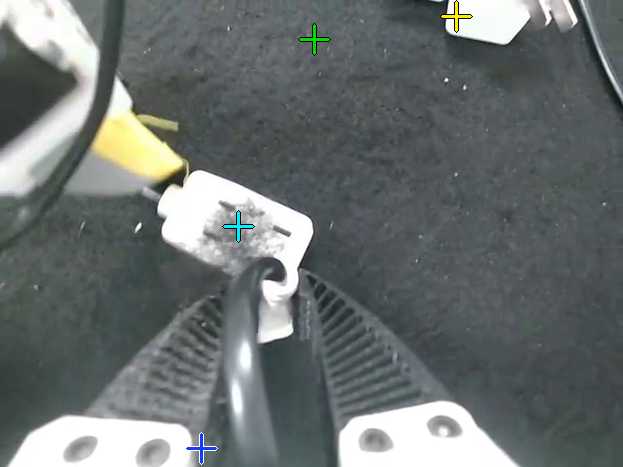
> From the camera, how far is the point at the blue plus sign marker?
0.076 metres
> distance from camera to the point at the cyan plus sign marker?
0.156 metres
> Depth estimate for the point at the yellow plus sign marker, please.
0.185 metres
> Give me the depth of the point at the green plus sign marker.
0.191 metres
